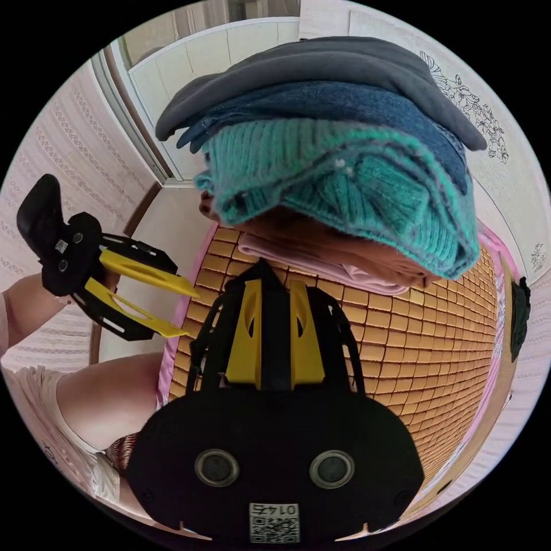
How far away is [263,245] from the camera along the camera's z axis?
6.79 inches
